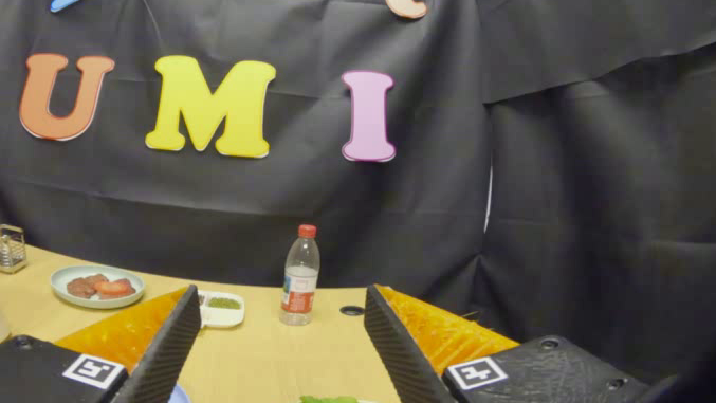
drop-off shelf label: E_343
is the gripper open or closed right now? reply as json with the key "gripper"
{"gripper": "open"}

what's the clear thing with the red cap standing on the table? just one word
bottle

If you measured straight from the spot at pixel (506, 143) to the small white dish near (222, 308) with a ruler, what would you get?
93.0 centimetres.

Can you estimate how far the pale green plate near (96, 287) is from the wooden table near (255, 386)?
42.1 centimetres.

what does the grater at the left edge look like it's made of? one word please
metal

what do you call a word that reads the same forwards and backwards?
it's called a palindrome.

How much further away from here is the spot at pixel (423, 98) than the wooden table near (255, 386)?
61.8 centimetres.

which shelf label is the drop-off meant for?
the drop-off is meant for shelf label E_343.

